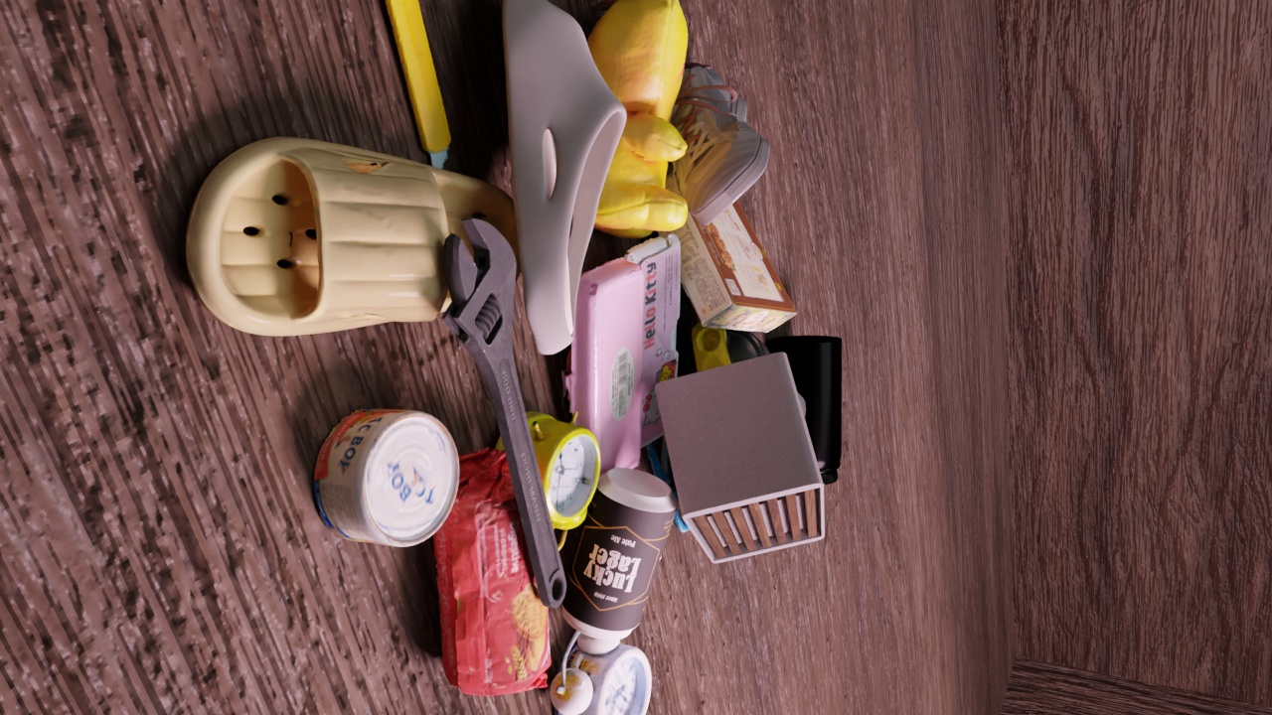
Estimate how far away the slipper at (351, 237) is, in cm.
55.7
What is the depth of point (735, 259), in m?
0.87
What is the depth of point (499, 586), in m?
0.60
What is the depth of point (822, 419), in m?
1.09
